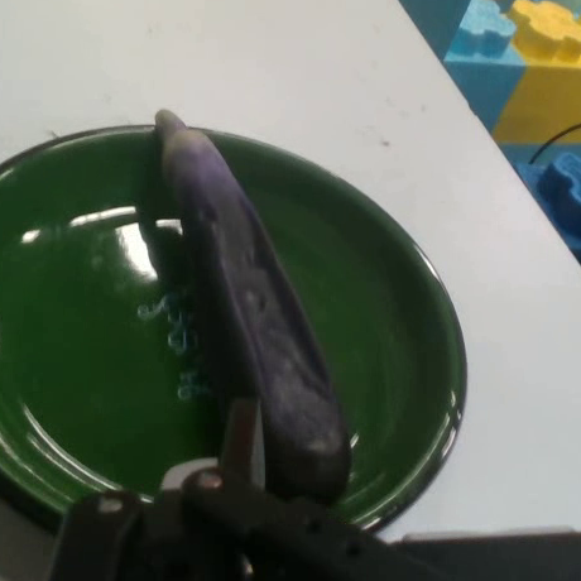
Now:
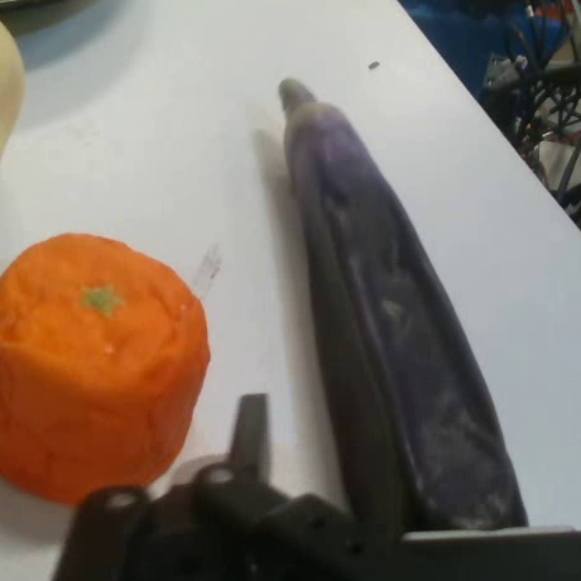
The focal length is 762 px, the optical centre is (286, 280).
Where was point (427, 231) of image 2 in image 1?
out of view
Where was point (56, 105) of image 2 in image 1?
out of view
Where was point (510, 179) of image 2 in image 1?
out of view
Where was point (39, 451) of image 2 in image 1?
out of view
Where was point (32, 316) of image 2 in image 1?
out of view
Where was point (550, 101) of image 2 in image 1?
out of view
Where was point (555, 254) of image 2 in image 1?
out of view
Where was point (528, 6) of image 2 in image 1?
out of view
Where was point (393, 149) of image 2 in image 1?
out of view
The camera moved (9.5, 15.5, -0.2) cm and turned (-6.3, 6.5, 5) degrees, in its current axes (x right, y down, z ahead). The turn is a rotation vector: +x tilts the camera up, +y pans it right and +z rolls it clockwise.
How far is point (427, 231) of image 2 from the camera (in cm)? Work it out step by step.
Match in image 1: out of view, so can't triangulate
Estimated depth ≈ 30.9 cm
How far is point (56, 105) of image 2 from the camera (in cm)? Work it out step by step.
Match in image 1: out of view, so can't triangulate
Estimated depth ≈ 28.9 cm
